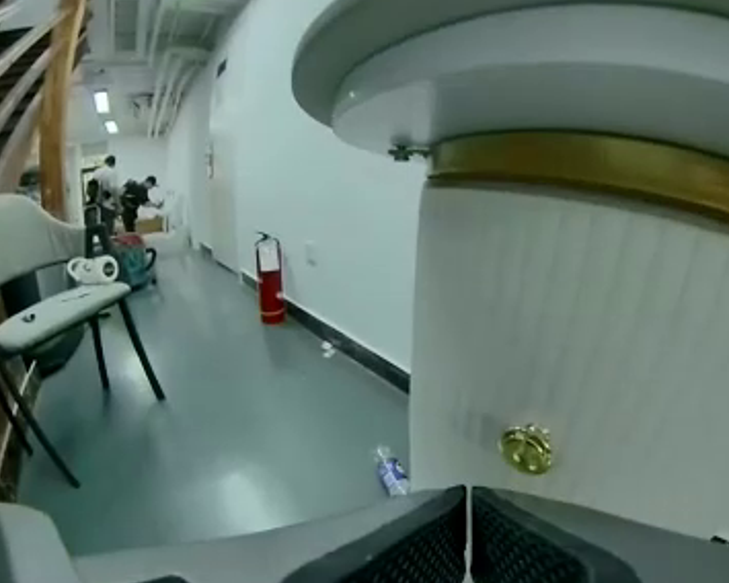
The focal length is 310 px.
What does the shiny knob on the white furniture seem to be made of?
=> Gold-coloured metal, possibly brass
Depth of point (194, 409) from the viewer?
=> around 112.8 centimetres
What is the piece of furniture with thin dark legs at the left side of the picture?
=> A chair
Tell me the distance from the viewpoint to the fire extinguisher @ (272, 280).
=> around 177.2 centimetres
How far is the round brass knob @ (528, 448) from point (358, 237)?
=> around 112.9 centimetres
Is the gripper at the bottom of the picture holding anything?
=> No, the gripper doesn't appear to be holding anything.
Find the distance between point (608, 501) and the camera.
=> around 8.9 centimetres
